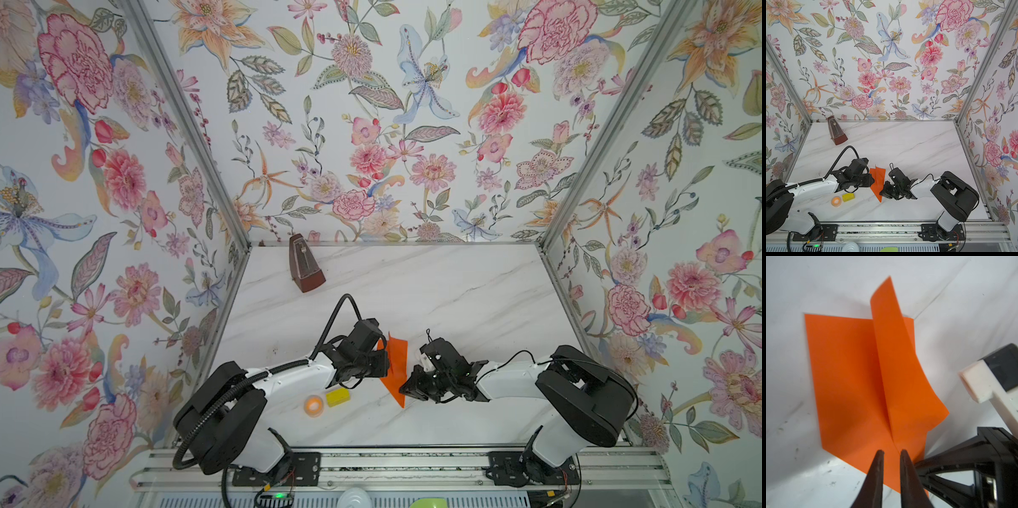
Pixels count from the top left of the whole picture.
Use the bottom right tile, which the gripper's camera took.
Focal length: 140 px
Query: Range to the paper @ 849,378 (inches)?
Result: ~4.8 in
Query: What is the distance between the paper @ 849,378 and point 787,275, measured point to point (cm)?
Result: ~8.2 cm
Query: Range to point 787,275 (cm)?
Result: ~9.9 cm
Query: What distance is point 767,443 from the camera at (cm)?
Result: ~9.9 cm
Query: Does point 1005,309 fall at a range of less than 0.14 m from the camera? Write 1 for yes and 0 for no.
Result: 0
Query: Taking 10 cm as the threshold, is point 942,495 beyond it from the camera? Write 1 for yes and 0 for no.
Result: 1
